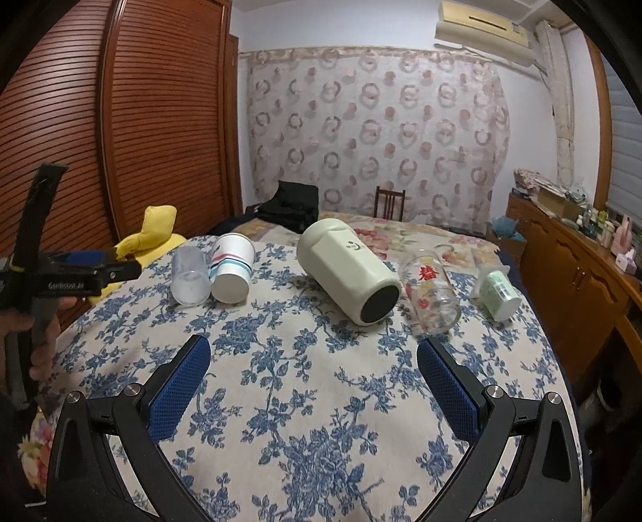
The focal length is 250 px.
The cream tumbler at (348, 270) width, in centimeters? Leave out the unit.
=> 7.3
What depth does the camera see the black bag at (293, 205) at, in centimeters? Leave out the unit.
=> 127.7
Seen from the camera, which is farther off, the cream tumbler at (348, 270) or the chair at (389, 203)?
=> chair
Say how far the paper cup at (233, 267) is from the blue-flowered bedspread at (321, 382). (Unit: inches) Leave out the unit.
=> 6.9
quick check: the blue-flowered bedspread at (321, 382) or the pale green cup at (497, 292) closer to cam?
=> blue-flowered bedspread
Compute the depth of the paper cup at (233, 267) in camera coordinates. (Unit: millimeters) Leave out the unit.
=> 301
